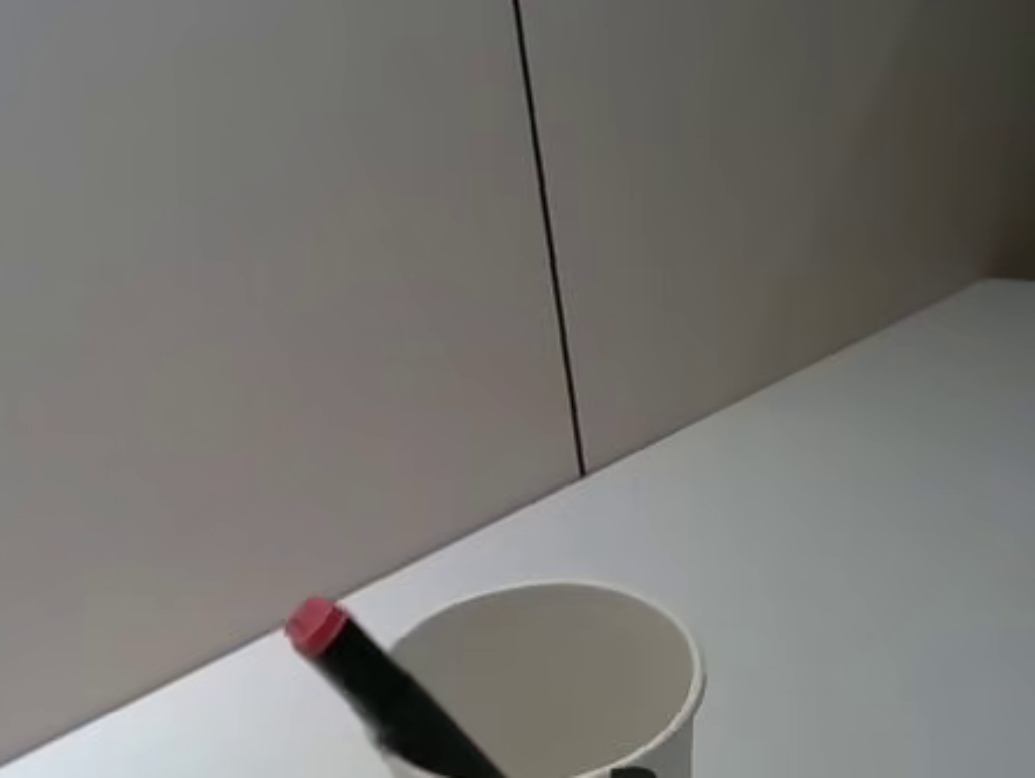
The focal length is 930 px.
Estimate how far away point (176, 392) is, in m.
0.423
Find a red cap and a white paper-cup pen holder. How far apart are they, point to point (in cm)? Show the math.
Red cap: at (317, 626), depth ≈ 21.0 cm
White paper-cup pen holder: at (551, 739), depth ≈ 28.1 cm
Offset across the image ≈ 7.9 cm
Depth offset = 28.1 - 21.0 = 7.1 cm
Straight-line distance = √(offset across the image² + depth offset²) = √(7.9² + 7.1²) = 10.6 cm
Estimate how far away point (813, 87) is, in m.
0.569
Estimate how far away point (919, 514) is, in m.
0.462
